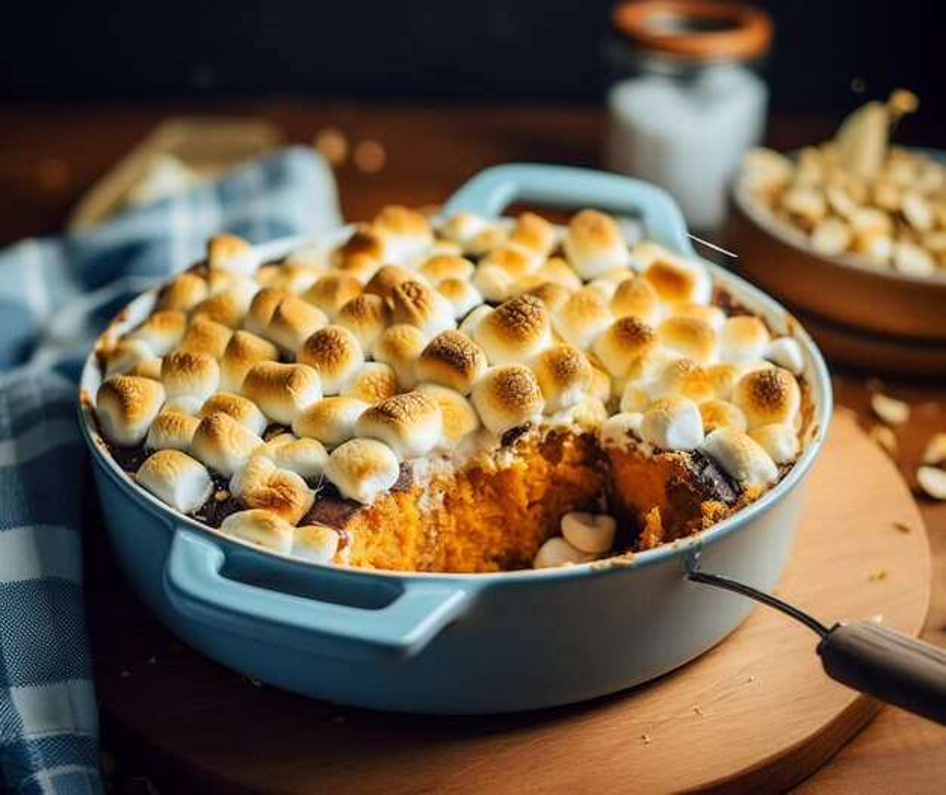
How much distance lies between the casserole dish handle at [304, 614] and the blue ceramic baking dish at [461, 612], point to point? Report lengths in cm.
4.9 centimetres.
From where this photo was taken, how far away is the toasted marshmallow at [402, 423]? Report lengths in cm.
61.6 centimetres.
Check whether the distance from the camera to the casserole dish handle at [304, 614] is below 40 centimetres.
No.
